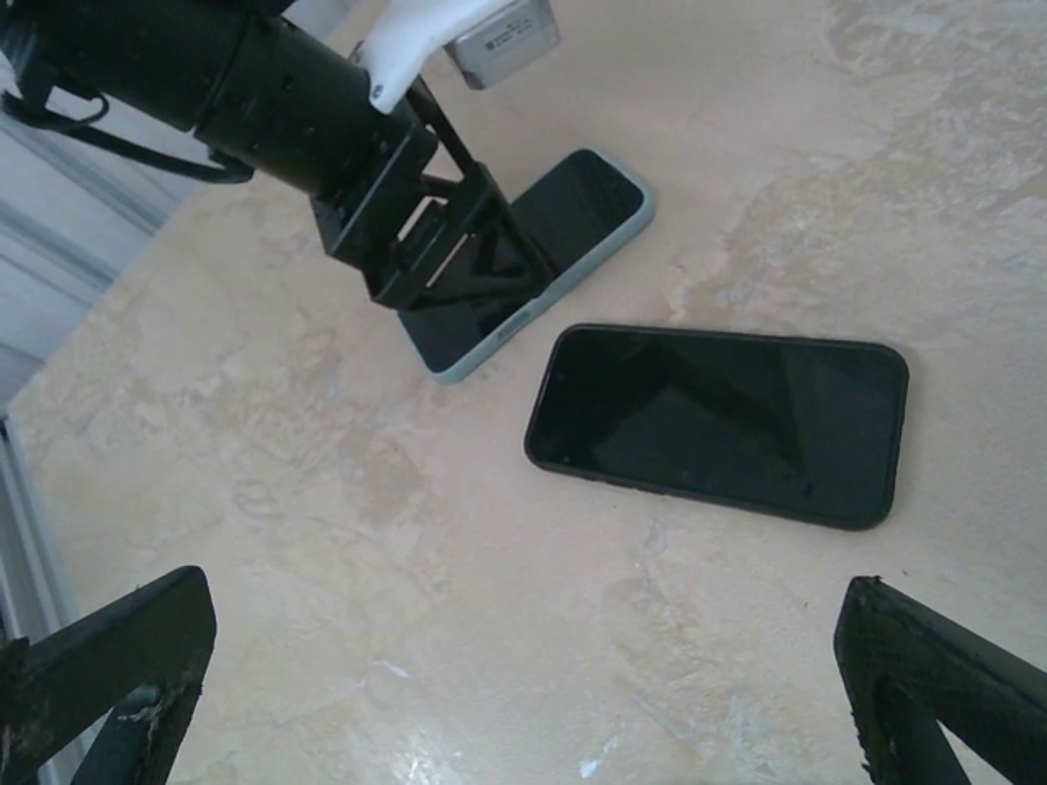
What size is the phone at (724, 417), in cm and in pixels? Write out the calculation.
Actual size ≈ 15.0 cm
Edges: (541, 391), (899, 442)
Size in pixels = √((899 − 541)² + (442 − 391)²) = 362 px
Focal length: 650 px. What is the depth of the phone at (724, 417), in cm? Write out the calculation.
Distance from the camera = focal length × actual size / size in pixels = 650 × 15.0 / 362 = 26.9 cm
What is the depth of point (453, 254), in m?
0.295
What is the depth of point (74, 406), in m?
0.522
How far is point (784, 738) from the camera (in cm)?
21.5
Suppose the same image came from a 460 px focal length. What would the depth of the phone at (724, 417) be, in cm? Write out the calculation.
Distance from the camera = focal length × actual size / size in pixels = 460 × 15.0 / 362 = 19.1 cm
